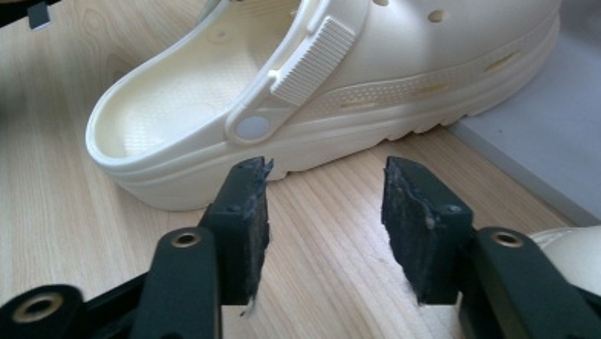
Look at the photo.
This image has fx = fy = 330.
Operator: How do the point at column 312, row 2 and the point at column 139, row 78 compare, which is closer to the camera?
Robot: The point at column 312, row 2 is closer to the camera.
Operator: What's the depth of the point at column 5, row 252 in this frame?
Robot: 8.1 in.
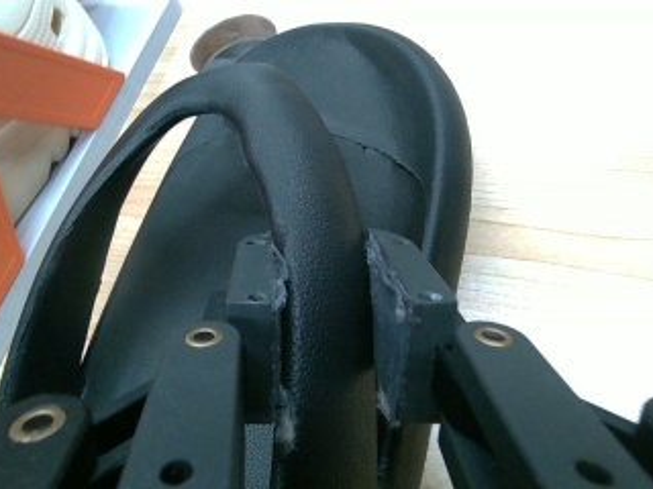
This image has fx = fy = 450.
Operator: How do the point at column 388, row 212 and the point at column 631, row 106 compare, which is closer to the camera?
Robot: The point at column 388, row 212 is closer to the camera.
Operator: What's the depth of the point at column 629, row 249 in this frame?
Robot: 5.7 in.
